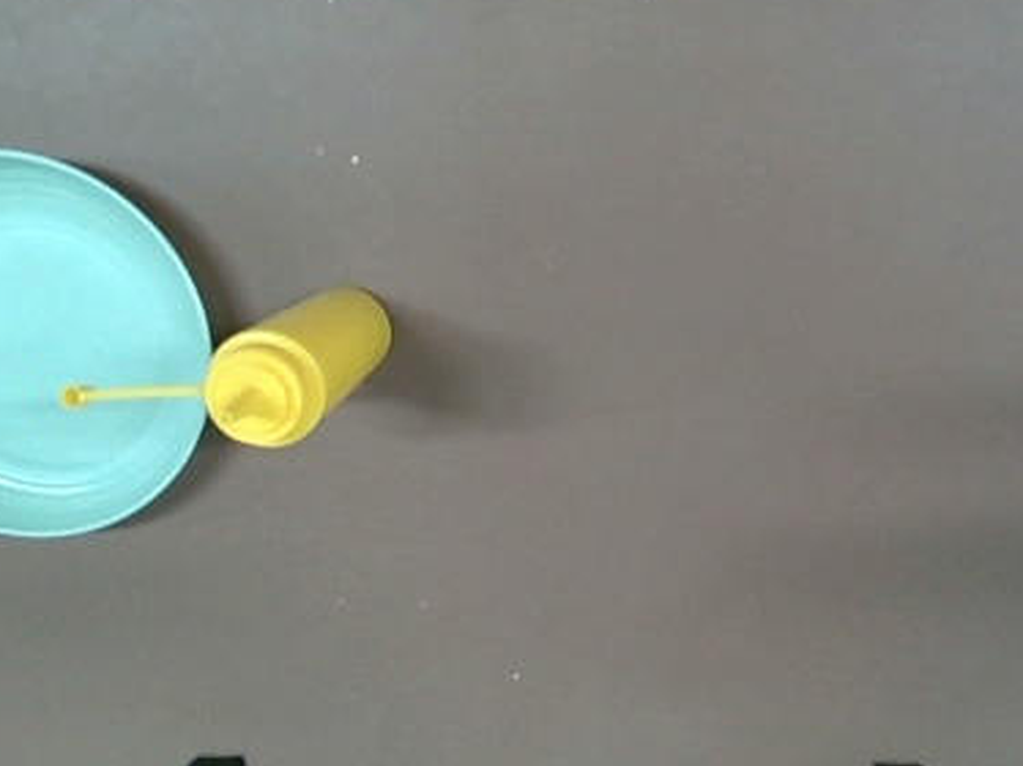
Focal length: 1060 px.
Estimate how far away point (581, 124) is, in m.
0.530
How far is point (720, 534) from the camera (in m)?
0.582
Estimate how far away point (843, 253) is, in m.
0.547
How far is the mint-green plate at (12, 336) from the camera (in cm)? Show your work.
Actual size ≈ 19.8 cm
Opposite edges: (12, 151), (12, 534)
Apparent size = 534 − 151 = 383 px
Depth = focal length × actual size / apparent size = 1060 × 19.8 / 383 = 54.8 cm
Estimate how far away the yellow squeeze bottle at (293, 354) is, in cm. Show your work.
Actual size ≈ 4.5 cm
Opposite edges: (274, 316), (323, 414)
Apparent size = √((323 − 274)² + (414 − 316)²) = 110 px
Depth = focal length × actual size / apparent size = 1060 × 4.5 / 110 = 43.4 cm
